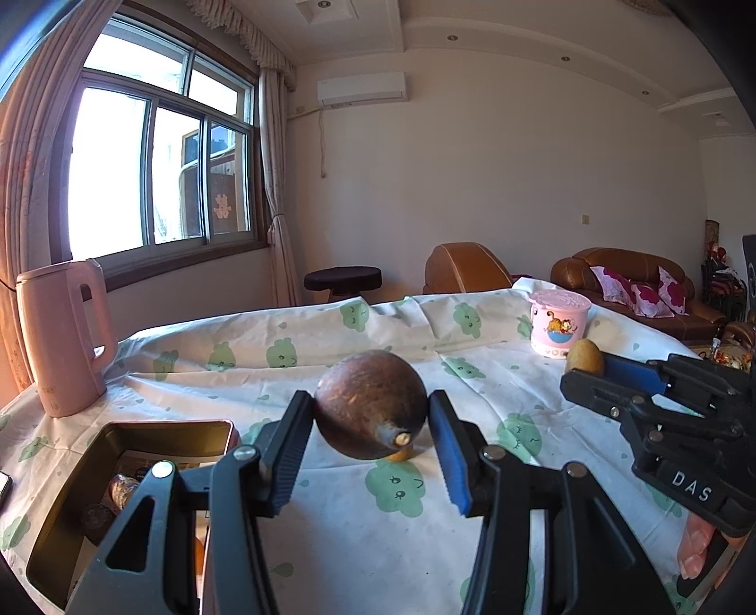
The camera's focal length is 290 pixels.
The white cloth or the dark brown avocado: which one is nearer the camera? Closer: the dark brown avocado
How far should the jaws open to grab the dark brown avocado? Roughly is fine. I'd estimate 5 cm.
